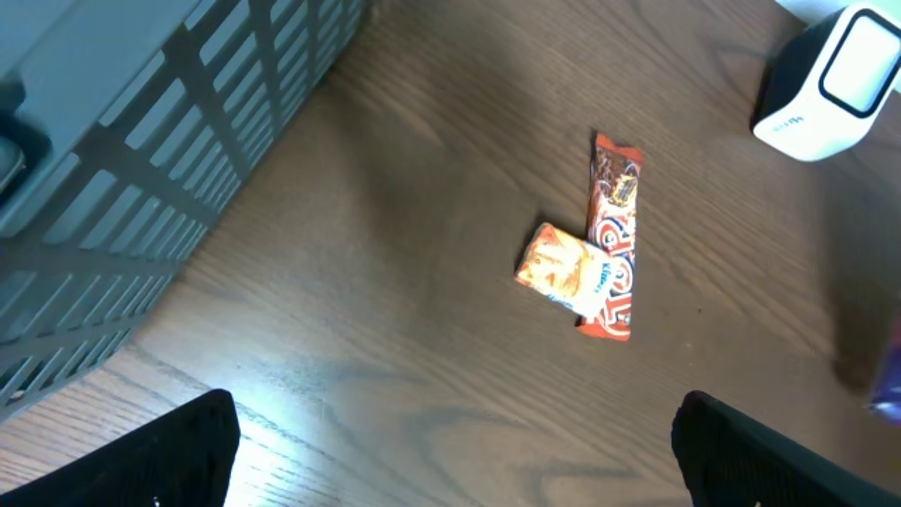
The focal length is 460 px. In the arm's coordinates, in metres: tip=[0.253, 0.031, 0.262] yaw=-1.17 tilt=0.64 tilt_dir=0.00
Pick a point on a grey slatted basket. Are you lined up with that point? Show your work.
Grey slatted basket: at (102, 234)
Where the gripper would land, going straight down: (354, 341)
Error right in the picture ≈ -0.109 m
Error up in the picture ≈ 0.050 m
Picture right, in the arm's axes = (cos(yaw), sin(yaw)) = (cos(-1.17), sin(-1.17)) = (0.390, -0.921)
Picture up, in the arm's axes = (-sin(yaw), cos(yaw)) = (0.921, 0.390)
Move = error right * picture right + error up * picture up = -0.109 * (0.390, -0.921) + 0.050 * (0.921, 0.390) = (0.004, 0.120) m
Target = tip + move = (0.253, 0.031) + (0.004, 0.120) = (0.257, 0.151) m
Length of the move = sqrt(0.004^2 + 0.120^2) = 0.120 m
Lined up (within 0.02 m)? 0.120 >= 0.02, so no
